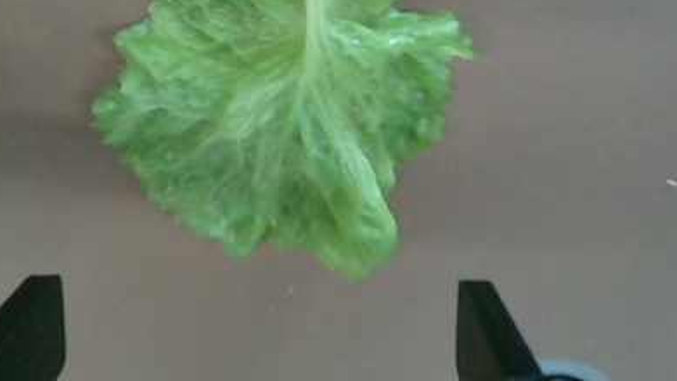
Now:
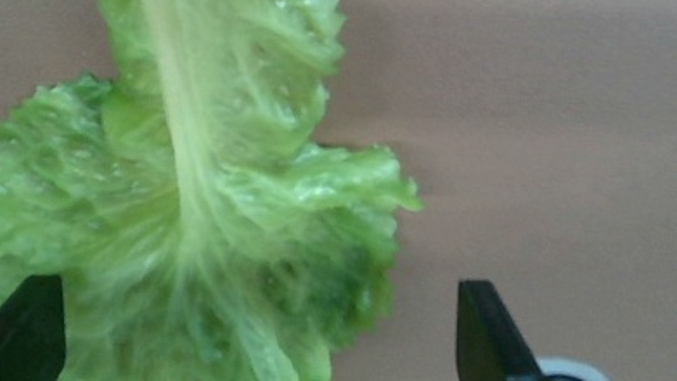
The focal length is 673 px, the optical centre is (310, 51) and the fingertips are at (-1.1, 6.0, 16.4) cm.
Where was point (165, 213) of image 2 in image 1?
[288, 53]
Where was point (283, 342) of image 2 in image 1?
[364, 151]
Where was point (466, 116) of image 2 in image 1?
out of view
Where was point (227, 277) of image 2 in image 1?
[330, 101]
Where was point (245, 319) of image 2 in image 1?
[341, 132]
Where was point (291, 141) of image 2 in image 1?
[382, 3]
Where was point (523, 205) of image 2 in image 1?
[545, 62]
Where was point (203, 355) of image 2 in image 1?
[310, 156]
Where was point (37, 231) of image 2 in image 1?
[195, 63]
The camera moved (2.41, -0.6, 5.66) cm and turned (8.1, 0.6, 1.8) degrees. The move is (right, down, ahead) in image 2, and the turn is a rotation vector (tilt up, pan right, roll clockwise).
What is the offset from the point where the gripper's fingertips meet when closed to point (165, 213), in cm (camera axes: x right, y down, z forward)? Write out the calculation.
In image 1: (288, 53)
Lens distortion: small
Corrected for the turn = (288, 53) rotated by (-8.1, -0.6, -1.8) degrees = (282, 150)
Disparity in x = 282 - 165 = 117 px
Pixels from centre = 282 - 310 = -28 px
Depth = (focal length · move right - pixels from centre · move ahead) / disparity = (673 · 2.41 - (-28) · 5.66) / 117 = (1621.93 - (-158.48)) / 117 = 1780.41 / 117 = 15.2 cm
Right of the camera = (x - centre x) · depth / focal length = (165 - 310) · 15.2 / 673 = -3.3 cm
Down from the camera = (y - centre y) · depth / focal length = (213 - 51) · 15.2 / 673 = 3.7 cm
Offset = (right, down, depth) - fingertips = (-3.3, 3.7, 15.2) - (-1.1, 6.0, 16.4) = (-2.2, -2.3, -1.2) cm
Between the fingers? no
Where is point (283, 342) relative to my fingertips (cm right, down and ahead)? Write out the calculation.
In image 1: (364, 151)
Lens distortion: small
Corrected for the turn = (364, 151) rotated by (-8.1, -0.6, -1.8) degrees = (363, 249)
Disparity in y = 249 - 342 = -93 px
Pixels from centre = 249 - 51 = 198 px
Depth = (focal length · move down - pixels from centre · move ahead) / disparity = (673 · (-0.6) - 198 · 5.66) / (-93) = (-403.8 - 1120.68) / (-93) = -1524.48 / (-93) = 16.4 cm
Right of the camera = (x - centre x) · depth / focal length = (283 - 310) · 16.4 / 673 = -0.7 cm
Down from the camera = (y - centre y) · depth / focal length = (342 - 51) · 16.4 / 673 = 7.1 cm
Offset = (right, down, depth) - fingertips = (-0.7, 7.1, 16.4) - (-1.1, 6.0, 16.4) = (0.4, 1.1, 0.0) cm
Between the fingers? maybe
